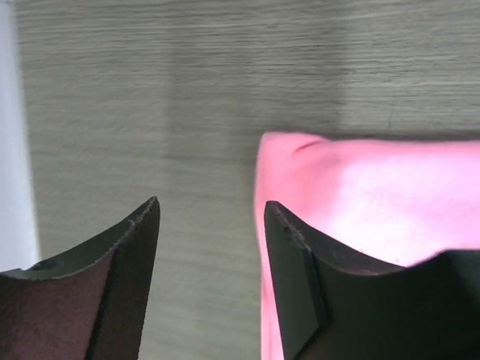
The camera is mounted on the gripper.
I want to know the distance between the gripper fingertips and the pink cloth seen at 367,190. roughly 9.5 cm
